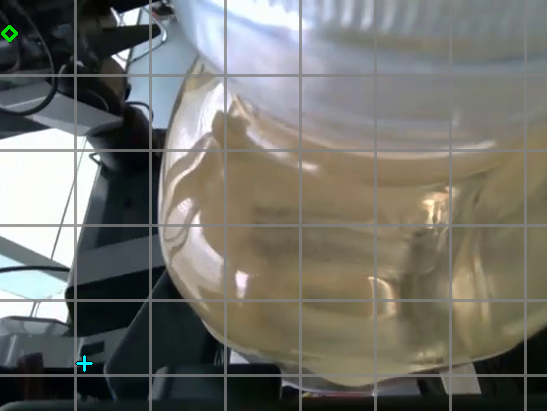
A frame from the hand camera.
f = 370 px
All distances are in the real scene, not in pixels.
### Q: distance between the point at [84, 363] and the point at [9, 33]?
0.349 meters

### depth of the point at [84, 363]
0.400 meters

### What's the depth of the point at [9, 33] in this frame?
0.405 meters

